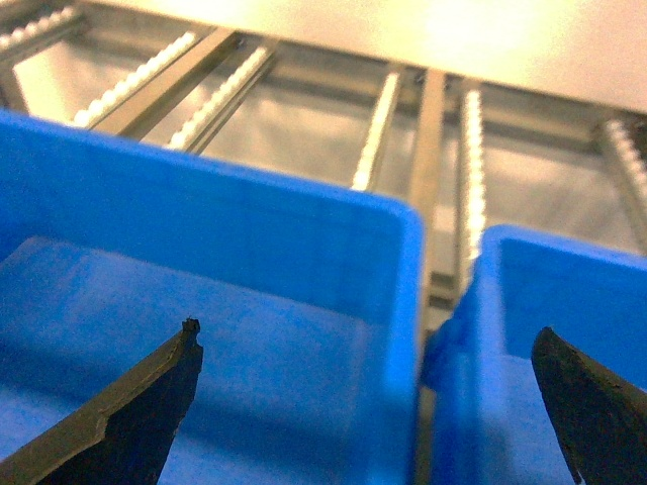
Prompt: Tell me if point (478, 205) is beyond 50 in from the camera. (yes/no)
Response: no

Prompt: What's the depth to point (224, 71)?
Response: about 84.5 cm

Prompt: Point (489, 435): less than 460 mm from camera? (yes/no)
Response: yes

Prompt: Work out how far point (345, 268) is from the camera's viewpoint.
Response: about 36.7 cm

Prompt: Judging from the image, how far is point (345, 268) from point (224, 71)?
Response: about 66.6 cm

